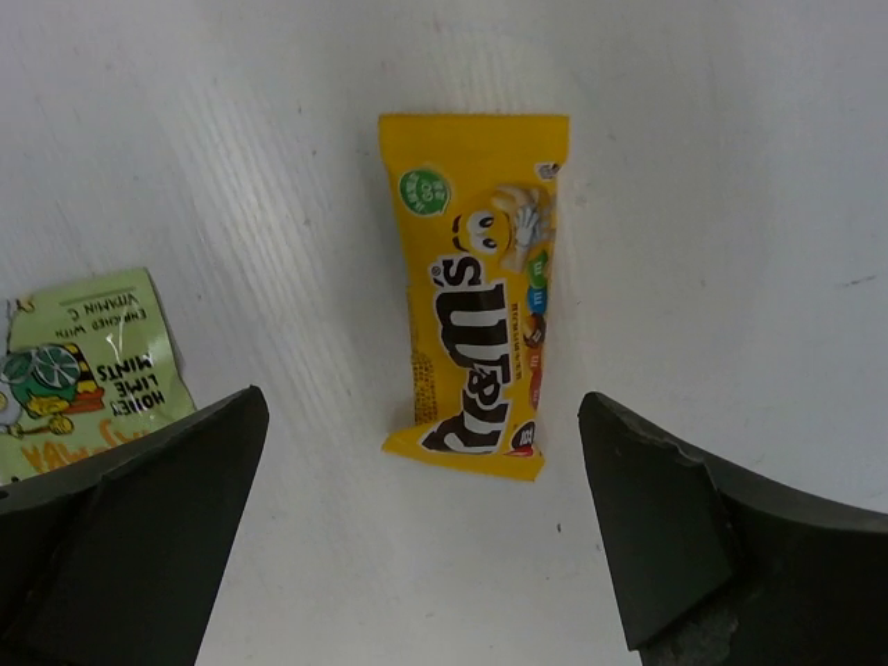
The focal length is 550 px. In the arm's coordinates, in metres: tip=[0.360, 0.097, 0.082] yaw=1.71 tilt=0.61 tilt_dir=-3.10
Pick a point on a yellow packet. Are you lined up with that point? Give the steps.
Yellow packet: pixel (480, 333)
Spot straight below the gripper: (417, 351)
Offset right in the picture ~ 0.021 m
Offset up in the picture ~ 0.011 m
Picture right, in the arm's axes = (cos(yaw), sin(yaw)) = (cos(1.71), sin(1.71)) = (-0.139, 0.990)
Picture up, in the arm's axes = (-sin(yaw), cos(yaw)) = (-0.990, -0.139)
Move = offset right * picture right + offset up * picture up = 0.021 * (-0.139, 0.990) + 0.011 * (-0.990, -0.139) = (-0.014, 0.019) m
Goal = tip + move = (0.360, 0.097) + (-0.014, 0.019) = (0.346, 0.116) m
Length of the move = sqrt((-0.014)**2 + 0.019**2) = 0.024 m
Lined up (within 0.02 m)? 0.024 >= 0.02, so no
